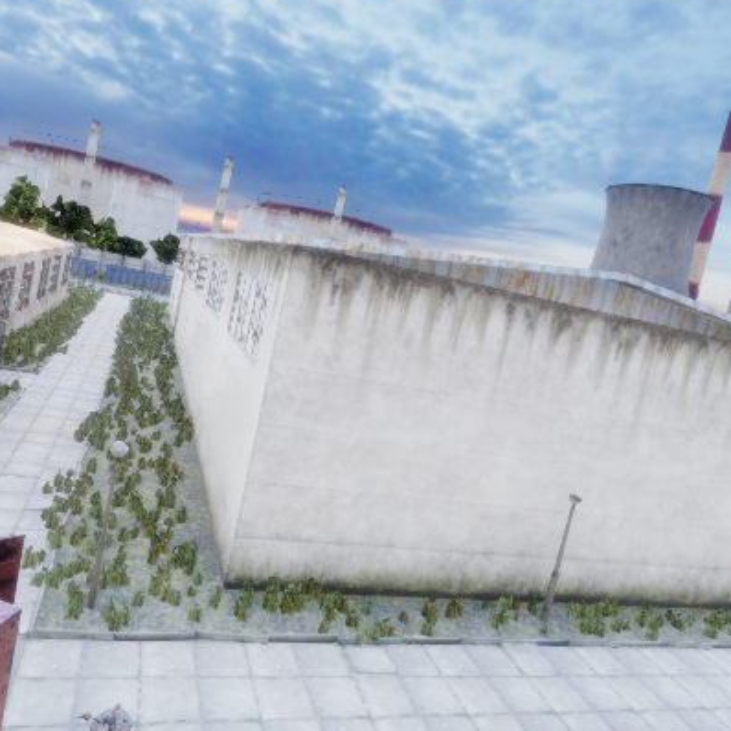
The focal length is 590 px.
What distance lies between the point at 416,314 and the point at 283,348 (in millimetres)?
3213

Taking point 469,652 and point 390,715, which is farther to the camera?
point 469,652

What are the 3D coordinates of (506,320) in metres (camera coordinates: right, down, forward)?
(3.37, -1.14, 14.65)

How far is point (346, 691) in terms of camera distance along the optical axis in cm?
1143

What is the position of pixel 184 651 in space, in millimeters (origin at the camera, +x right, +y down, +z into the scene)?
(-3478, 5389, 11285)

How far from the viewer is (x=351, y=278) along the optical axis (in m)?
13.0

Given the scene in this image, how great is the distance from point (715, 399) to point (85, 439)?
1997 centimetres

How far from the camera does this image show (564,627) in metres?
15.9

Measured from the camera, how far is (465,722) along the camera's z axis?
1149cm

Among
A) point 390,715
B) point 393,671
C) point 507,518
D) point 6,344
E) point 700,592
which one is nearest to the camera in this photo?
point 390,715

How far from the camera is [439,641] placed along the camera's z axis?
13.7 meters

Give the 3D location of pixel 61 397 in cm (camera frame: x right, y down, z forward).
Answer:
(-1298, 134, 2412)

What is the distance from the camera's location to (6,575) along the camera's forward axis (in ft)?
26.1

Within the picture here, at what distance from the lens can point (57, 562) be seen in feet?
39.4

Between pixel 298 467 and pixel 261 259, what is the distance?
5698mm

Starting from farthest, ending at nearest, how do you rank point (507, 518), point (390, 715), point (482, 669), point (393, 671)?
point (507, 518) → point (482, 669) → point (393, 671) → point (390, 715)

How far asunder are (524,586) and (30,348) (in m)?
26.2

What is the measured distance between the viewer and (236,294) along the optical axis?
751 inches

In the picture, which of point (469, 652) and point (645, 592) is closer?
point (469, 652)

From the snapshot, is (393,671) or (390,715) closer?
(390,715)

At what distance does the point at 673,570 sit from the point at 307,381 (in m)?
12.7

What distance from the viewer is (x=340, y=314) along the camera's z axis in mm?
13135

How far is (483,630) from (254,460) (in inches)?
272
